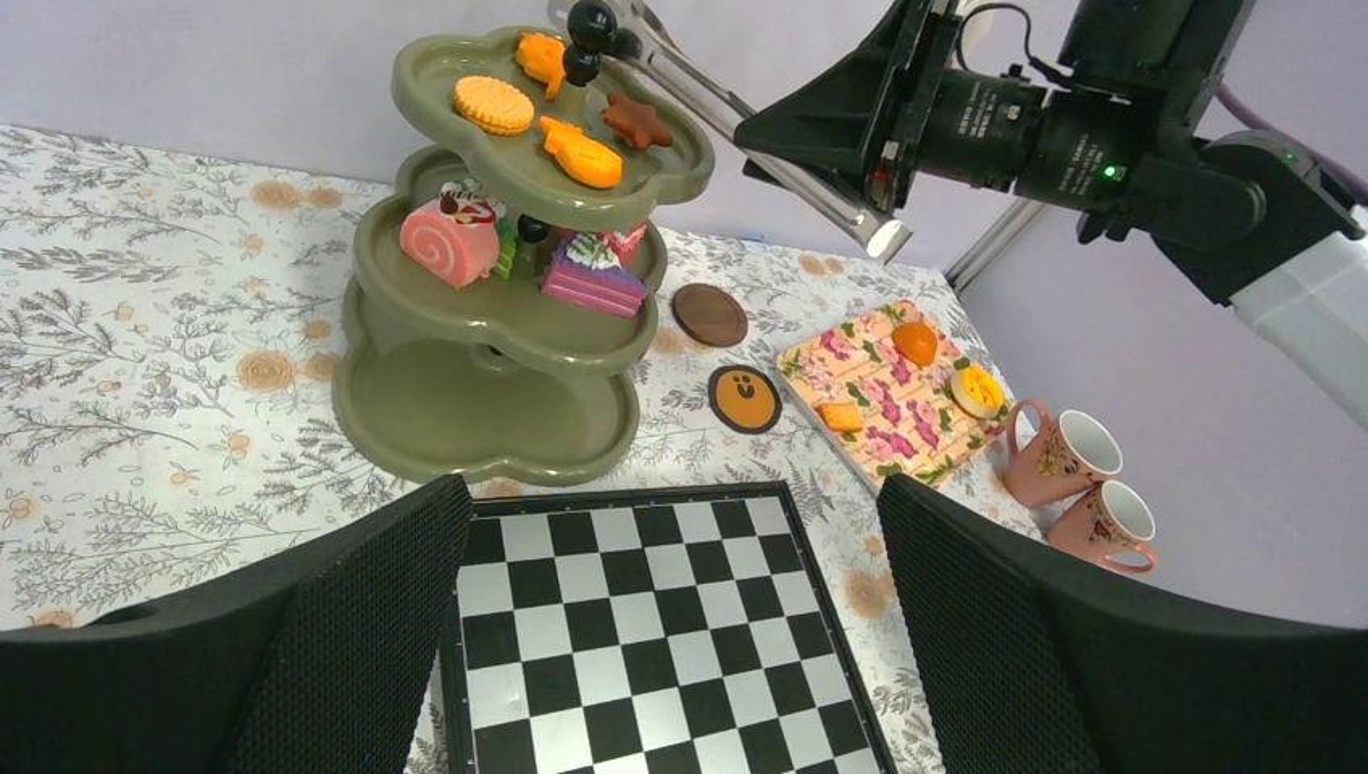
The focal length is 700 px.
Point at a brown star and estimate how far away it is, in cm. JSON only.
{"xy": [638, 118], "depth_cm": 45.3}
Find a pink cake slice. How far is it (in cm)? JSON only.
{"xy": [594, 279], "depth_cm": 49.5}
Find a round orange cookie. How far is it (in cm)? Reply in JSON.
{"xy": [491, 105], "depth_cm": 40.7}
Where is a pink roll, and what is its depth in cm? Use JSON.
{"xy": [447, 242], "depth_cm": 45.0}
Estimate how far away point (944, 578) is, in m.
0.11
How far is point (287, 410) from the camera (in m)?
0.51
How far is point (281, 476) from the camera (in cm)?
48.5
